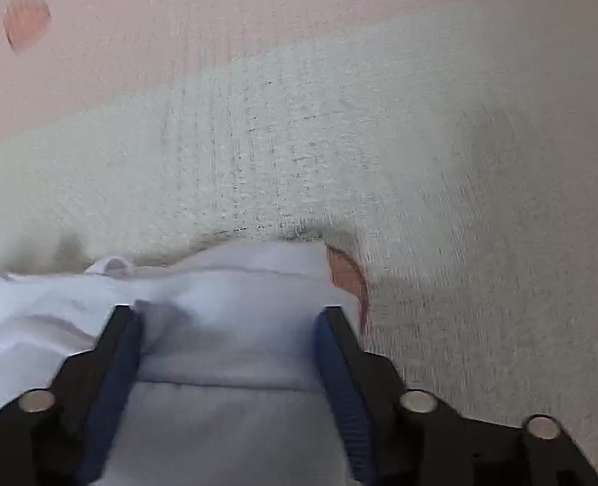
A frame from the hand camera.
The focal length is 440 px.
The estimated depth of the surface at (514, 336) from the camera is 5.0 inches.
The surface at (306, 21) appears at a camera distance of 8.7 inches.
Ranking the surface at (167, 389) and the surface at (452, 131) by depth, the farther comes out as the surface at (452, 131).
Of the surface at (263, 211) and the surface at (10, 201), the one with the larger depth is the surface at (10, 201).
